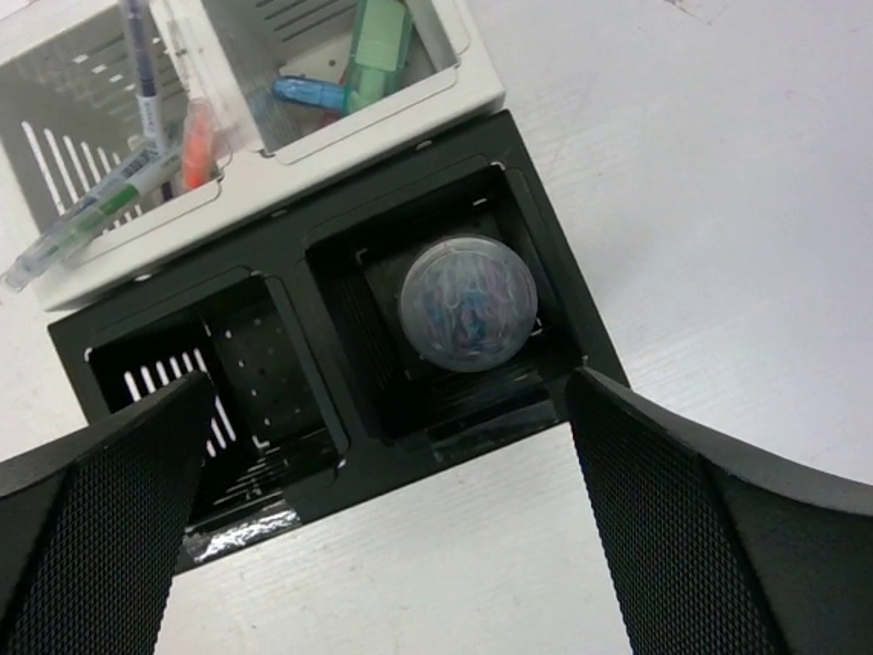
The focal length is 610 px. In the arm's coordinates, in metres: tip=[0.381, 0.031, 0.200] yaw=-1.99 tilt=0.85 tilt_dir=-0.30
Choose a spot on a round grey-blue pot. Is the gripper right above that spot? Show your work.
Round grey-blue pot: at (467, 305)
Where the gripper would land: (428, 330)
Offset right in the image ~ 0.017 m
Offset up in the image ~ 0.011 m
Image right, in the arm's axes = (cos(yaw), sin(yaw)) = (cos(-1.99), sin(-1.99)) = (-0.407, -0.913)
Image up, in the arm's axes = (-sin(yaw), cos(yaw)) = (0.913, -0.407)
Move = offset right * image right + offset up * image up = 0.017 * (-0.407, -0.913) + 0.011 * (0.913, -0.407) = (0.003, -0.020) m
Goal = tip + move = (0.381, 0.031) + (0.003, -0.020) = (0.384, 0.011) m
Length of the move = sqrt(0.003**2 + (-0.020)**2) = 0.02022 m
Lined up (within 0.02 m)? 0.02022 >= 0.02, so no
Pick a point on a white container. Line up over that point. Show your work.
White container: at (230, 89)
Where the gripper would land: (428, 330)
Offset right in the image ~ -0.065 m
Offset up in the image ~ 0.090 m
Image right, in the arm's axes = (cos(yaw), sin(yaw)) = (cos(-1.99), sin(-1.99)) = (-0.407, -0.913)
Image up, in the arm's axes = (-sin(yaw), cos(yaw)) = (0.913, -0.407)
Move = offset right * image right + offset up * image up = -0.065 * (-0.407, -0.913) + 0.090 * (0.913, -0.407) = (0.109, 0.023) m
Goal = tip + move = (0.381, 0.031) + (0.109, 0.023) = (0.490, 0.054) m
Length of the move = sqrt(0.109**2 + 0.023**2) = 0.111 m
Lined up before the move (within 0.02 m)? 0.111 >= 0.02, so no
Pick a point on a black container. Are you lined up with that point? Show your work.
Black container: at (337, 380)
Where the gripper would land: (428, 330)
Offset right in the image ~ -0.028 m
Offset up in the image ~ -0.014 m
Image right, in the arm's axes = (cos(yaw), sin(yaw)) = (cos(-1.99), sin(-1.99)) = (-0.407, -0.913)
Image up, in the arm's axes = (-sin(yaw), cos(yaw)) = (0.913, -0.407)
Move = offset right * image right + offset up * image up = -0.028 * (-0.407, -0.913) + (-0.014) * (0.913, -0.407) = (-0.001, 0.031) m
Goal = tip + move = (0.381, 0.031) + (-0.001, 0.031) = (0.380, 0.062) m
Length of the move = sqrt((-0.001)**2 + 0.031**2) = 0.031 m
Lined up (within 0.02 m)? 0.031 >= 0.02, so no
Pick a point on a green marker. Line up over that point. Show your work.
Green marker: at (380, 51)
Where the gripper would land: (428, 330)
Offset right in the image ~ -0.022 m
Offset up in the image ~ 0.125 m
Image right, in the arm's axes = (cos(yaw), sin(yaw)) = (cos(-1.99), sin(-1.99)) = (-0.407, -0.913)
Image up, in the arm's axes = (-sin(yaw), cos(yaw)) = (0.913, -0.407)
Move = offset right * image right + offset up * image up = -0.022 * (-0.407, -0.913) + 0.125 * (0.913, -0.407) = (0.123, -0.031) m
Goal = tip + move = (0.381, 0.031) + (0.123, -0.031) = (0.504, 0.000) m
Length of the move = sqrt(0.123**2 + (-0.031)**2) = 0.127 m
Lined up before the move (within 0.02 m)? 0.127 >= 0.02, so no
